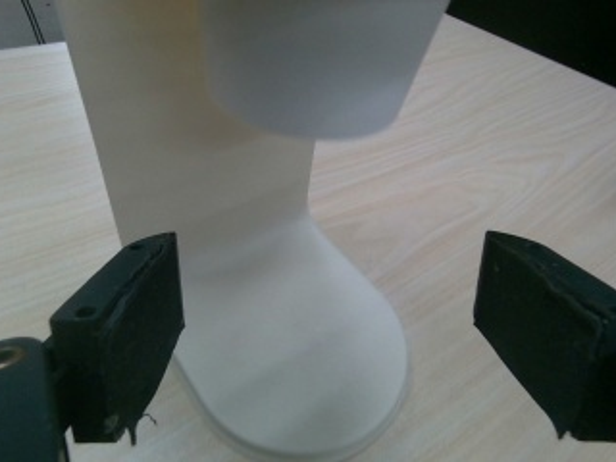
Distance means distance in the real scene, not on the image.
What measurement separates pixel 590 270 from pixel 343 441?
0.628 feet

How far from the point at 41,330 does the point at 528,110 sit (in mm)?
429

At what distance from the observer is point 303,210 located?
24.2cm

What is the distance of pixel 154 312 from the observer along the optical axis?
0.08m

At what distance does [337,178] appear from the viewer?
0.30m

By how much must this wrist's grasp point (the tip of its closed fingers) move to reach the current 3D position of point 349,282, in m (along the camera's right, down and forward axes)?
(0.016, 0.020, 0.107)

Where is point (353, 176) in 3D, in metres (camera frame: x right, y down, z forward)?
(0.032, -0.039, 0.301)

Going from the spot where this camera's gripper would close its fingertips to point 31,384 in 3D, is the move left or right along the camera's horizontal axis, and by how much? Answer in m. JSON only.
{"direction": "left", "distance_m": 0.042}

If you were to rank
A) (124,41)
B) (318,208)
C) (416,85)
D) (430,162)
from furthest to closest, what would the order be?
(416,85) → (430,162) → (318,208) → (124,41)

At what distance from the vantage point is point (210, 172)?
188mm

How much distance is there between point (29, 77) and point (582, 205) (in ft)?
1.49

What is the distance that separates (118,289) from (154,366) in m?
0.02

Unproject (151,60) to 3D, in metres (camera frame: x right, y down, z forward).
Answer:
(-0.055, -0.060, 0.142)

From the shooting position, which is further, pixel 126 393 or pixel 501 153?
pixel 501 153

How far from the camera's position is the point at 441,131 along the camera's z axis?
35.8cm

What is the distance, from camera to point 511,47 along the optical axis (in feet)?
1.77

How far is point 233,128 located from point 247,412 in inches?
4.78

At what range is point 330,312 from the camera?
206mm

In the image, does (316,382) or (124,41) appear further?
(316,382)

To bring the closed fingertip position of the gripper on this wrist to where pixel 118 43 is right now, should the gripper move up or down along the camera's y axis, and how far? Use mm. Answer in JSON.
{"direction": "up", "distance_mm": 67}

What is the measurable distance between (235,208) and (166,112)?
65mm

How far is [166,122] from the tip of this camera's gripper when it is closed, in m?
0.09

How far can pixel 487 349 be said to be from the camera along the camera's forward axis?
0.21 metres

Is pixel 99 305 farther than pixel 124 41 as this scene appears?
No

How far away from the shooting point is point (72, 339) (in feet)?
0.20

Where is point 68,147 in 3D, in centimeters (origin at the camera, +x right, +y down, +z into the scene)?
(-17.0, -5.9, 28.5)

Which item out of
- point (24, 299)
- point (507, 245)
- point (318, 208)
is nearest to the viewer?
point (507, 245)
